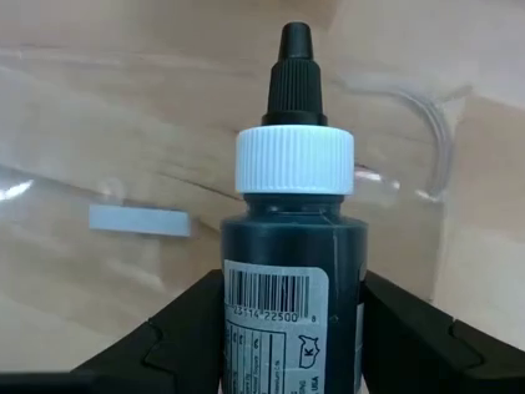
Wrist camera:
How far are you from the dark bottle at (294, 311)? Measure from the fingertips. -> 20 mm
